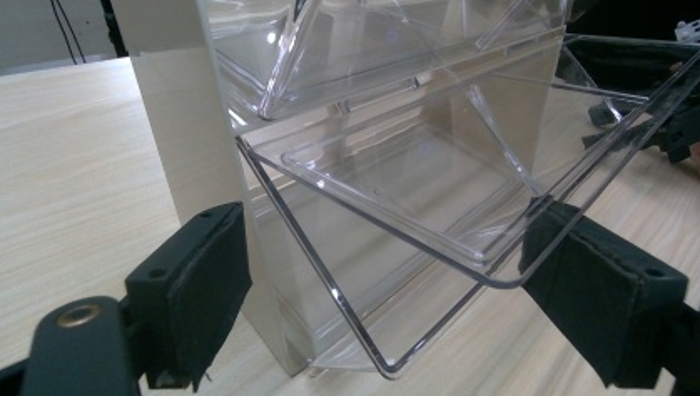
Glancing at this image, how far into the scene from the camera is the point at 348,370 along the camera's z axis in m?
0.187

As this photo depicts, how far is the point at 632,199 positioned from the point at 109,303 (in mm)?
399

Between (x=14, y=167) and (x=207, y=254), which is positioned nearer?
(x=207, y=254)

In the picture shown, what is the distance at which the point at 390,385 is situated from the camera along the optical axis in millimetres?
185

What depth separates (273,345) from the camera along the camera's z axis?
0.183 meters

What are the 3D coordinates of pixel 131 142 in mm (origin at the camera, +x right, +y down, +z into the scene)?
(-187, -47, 308)

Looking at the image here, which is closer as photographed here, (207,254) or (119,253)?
(207,254)

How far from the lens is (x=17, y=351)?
0.177m

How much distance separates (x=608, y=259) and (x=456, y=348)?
0.502 feet

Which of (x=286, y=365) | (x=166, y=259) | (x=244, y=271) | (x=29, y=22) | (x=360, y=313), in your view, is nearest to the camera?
(x=166, y=259)

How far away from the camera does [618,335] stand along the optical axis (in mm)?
67

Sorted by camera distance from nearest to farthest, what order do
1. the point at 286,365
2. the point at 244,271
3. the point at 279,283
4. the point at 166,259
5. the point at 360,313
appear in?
the point at 166,259 → the point at 244,271 → the point at 279,283 → the point at 286,365 → the point at 360,313

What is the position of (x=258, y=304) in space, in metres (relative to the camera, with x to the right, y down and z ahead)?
(-0.044, 0.051, 0.173)

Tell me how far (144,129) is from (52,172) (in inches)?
3.11

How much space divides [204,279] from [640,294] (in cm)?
8.1

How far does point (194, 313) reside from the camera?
0.232ft

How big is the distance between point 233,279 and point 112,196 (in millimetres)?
224

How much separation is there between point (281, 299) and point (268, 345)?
0.048m

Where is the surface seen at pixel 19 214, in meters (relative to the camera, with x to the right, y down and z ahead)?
(-0.219, 0.011, 0.238)

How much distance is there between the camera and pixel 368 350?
11.1 centimetres

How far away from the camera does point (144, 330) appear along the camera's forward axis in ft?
0.211

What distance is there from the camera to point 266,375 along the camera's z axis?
7.15 inches
